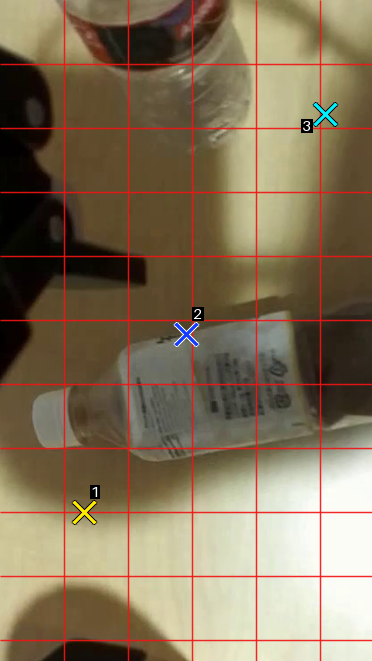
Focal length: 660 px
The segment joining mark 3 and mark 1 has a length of 27.2 centimetres.
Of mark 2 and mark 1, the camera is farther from mark 1.
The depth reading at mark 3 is 38.1 centimetres.
